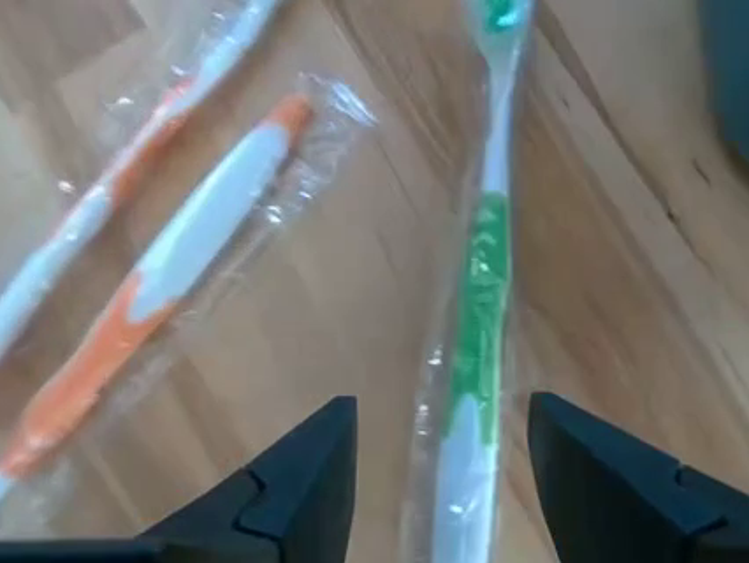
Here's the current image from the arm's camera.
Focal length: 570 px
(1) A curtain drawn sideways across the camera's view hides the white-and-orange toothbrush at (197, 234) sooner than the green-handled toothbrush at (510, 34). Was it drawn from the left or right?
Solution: Left
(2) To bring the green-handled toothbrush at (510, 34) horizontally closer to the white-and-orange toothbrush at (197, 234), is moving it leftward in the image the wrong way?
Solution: No
